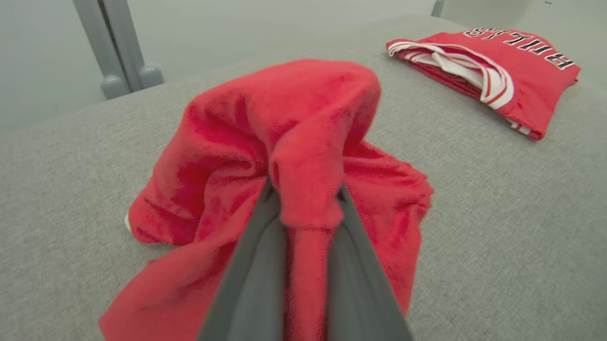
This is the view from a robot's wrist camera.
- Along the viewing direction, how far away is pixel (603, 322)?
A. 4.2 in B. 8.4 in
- B
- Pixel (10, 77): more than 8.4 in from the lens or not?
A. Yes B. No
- A
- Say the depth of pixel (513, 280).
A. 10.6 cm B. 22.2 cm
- B
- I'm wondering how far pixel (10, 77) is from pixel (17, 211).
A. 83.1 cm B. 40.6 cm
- B
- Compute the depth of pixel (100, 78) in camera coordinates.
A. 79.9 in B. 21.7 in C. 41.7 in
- B
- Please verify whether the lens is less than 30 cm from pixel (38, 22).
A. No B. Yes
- A
